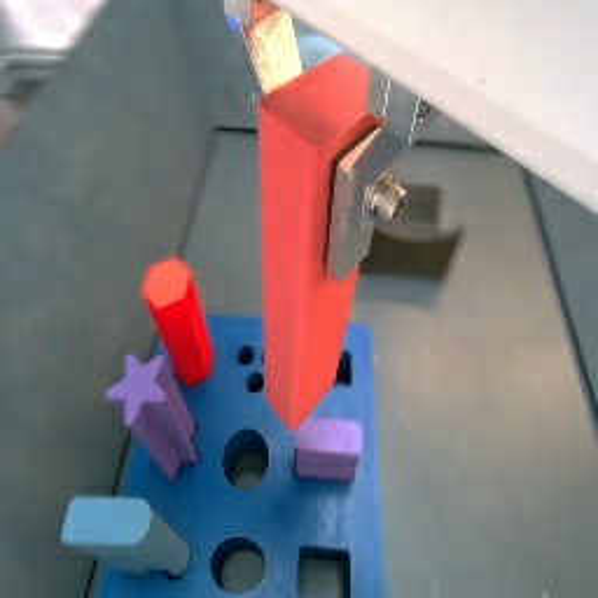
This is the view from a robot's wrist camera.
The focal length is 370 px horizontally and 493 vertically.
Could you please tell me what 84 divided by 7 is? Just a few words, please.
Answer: It is 12
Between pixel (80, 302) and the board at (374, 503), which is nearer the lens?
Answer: board at (374, 503)
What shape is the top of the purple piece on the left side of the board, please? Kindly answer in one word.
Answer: Star
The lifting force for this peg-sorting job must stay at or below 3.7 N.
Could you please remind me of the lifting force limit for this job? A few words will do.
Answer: 3.7 N at most
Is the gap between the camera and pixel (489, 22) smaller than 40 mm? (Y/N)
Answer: N
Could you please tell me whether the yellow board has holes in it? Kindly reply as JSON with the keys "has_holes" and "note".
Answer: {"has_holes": true, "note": "The board is blue, not yellow."}
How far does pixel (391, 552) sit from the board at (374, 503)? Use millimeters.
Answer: 57
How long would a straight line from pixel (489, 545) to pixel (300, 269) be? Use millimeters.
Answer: 332
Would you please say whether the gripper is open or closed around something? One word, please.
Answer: Closed
